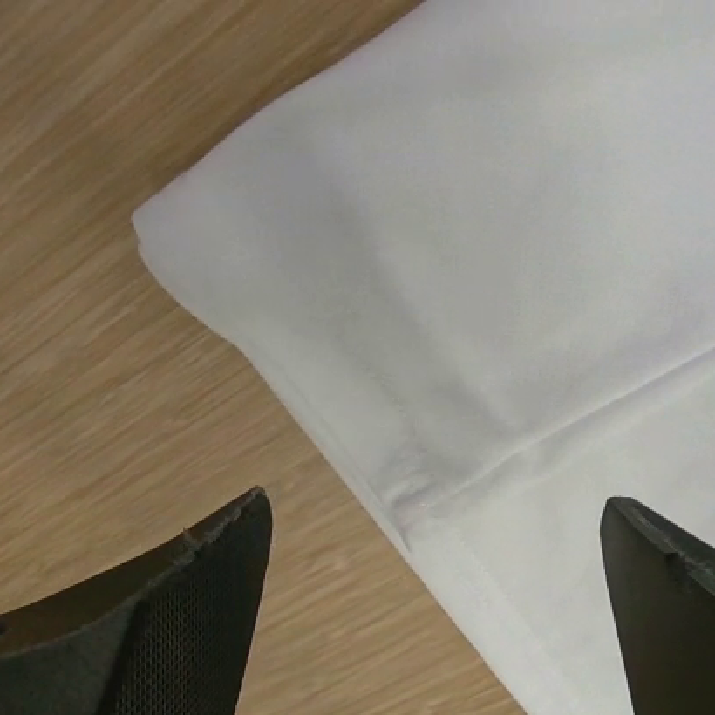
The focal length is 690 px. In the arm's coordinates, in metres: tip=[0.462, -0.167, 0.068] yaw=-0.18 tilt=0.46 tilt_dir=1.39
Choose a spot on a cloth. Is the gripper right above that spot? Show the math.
Cloth: pixel (553, 257)
Where the gripper would land: (443, 406)
Offset right in the picture ≈ 0.030 m
Offset up in the picture ≈ 0.043 m
Picture right, in the arm's axes = (cos(yaw), sin(yaw)) = (cos(-0.18), sin(-0.18)) = (0.984, -0.179)
Picture up, in the arm's axes = (-sin(yaw), cos(yaw)) = (0.179, 0.984)
Move = offset right × picture right + offset up × picture up = 0.030 × (0.984, -0.179) + 0.043 × (0.179, 0.984) = (0.037, 0.037) m
Target = tip + move = (0.462, -0.167) + (0.037, 0.037) = (0.499, -0.130) m
Distance to move = √(0.037² + 0.037²) = 0.052 m
Lined up (within 0.02 m)? 0.052 ≥ 0.02, so no
